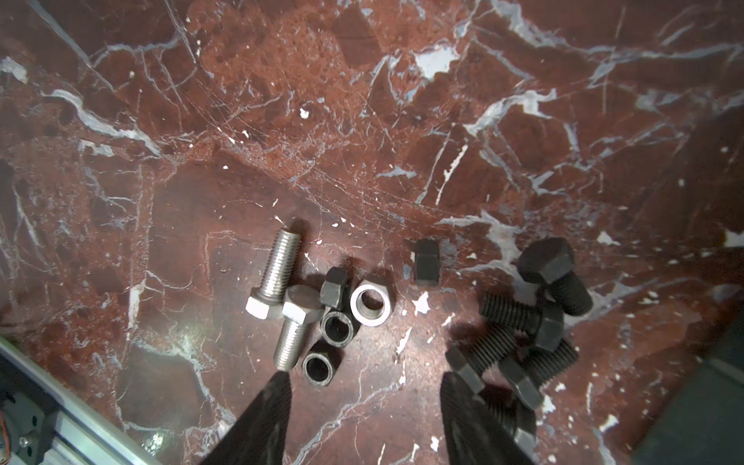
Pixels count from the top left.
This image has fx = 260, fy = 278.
Query: Can you tell me the distance from the gripper's fingers to the nuts located at (338, 326)? Roughly is fine.
Result: 3 in
